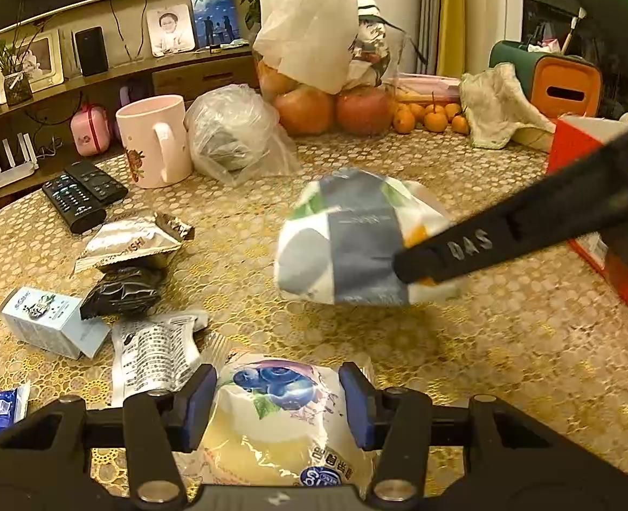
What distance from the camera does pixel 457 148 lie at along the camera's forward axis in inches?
20.87

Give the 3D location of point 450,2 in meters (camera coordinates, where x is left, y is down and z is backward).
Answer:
(-0.586, -1.041, -1.357)

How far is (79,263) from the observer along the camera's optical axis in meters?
0.273

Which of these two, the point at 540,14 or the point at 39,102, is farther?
the point at 540,14

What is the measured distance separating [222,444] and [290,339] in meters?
0.138

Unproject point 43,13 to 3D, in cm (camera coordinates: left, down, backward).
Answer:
(111.0, -106.0, -119.7)

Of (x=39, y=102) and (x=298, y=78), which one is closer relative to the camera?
(x=298, y=78)

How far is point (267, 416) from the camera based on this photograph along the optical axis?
4.85 inches

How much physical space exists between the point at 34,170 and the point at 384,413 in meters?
1.805

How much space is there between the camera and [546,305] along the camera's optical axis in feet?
0.906

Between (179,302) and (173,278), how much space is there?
30 mm

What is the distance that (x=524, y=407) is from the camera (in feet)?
0.676

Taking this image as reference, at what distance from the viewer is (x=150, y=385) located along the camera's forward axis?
20.4cm

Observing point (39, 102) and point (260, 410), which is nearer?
point (260, 410)

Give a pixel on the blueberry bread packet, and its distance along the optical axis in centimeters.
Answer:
[281,418], 12.2 centimeters

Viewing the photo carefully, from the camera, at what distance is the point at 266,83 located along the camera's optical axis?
0.522 metres

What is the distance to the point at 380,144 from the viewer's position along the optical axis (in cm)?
53.2

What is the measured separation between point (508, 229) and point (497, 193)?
352 millimetres
